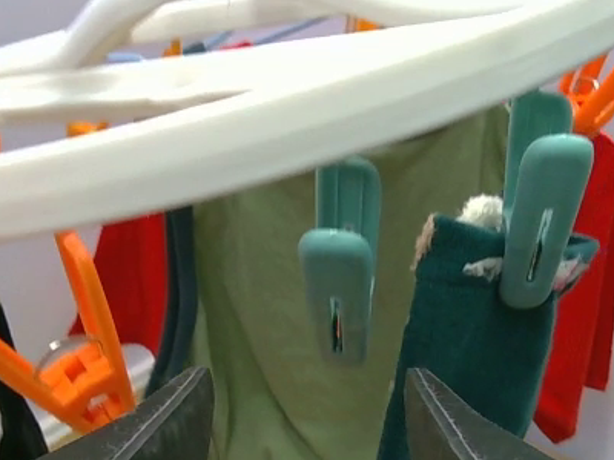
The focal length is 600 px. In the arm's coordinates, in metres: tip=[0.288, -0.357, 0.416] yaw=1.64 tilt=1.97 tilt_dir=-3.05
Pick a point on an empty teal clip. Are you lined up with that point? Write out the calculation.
Empty teal clip: at (340, 262)
Where the gripper would land, going straight down: (308, 383)
Offset right in the picture ≈ 0.007 m
Offset up in the picture ≈ 0.015 m
Picture right, in the arm's axes = (cos(yaw), sin(yaw)) = (cos(1.64), sin(1.64)) = (-0.069, 0.998)
Picture up, in the arm's axes = (-sin(yaw), cos(yaw)) = (-0.998, -0.069)
Move = offset right × picture right + offset up × picture up = 0.007 × (-0.069, 0.998) + 0.015 × (-0.998, -0.069) = (-0.015, 0.006) m
New position = tip + move = (0.288, -0.357) + (-0.015, 0.006) = (0.273, -0.351) m
Distance to move = √((-0.015)² + 0.006²) = 0.016 m
Lined up (within 0.02 m)? 0.016 < 0.02, so yes
